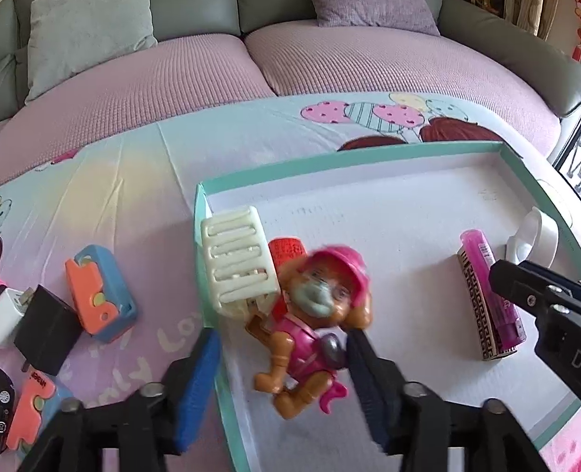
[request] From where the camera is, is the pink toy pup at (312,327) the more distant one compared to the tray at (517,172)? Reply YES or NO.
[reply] NO
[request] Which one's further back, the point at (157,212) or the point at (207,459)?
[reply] point at (157,212)
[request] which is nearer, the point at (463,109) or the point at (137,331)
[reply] point at (137,331)
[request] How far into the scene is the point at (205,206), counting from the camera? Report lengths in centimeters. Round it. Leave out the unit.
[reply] 19
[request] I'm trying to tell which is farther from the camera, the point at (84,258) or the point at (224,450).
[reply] point at (84,258)
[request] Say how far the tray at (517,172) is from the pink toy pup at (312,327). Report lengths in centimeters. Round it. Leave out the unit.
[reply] 26
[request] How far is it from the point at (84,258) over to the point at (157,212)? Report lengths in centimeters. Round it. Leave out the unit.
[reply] 7
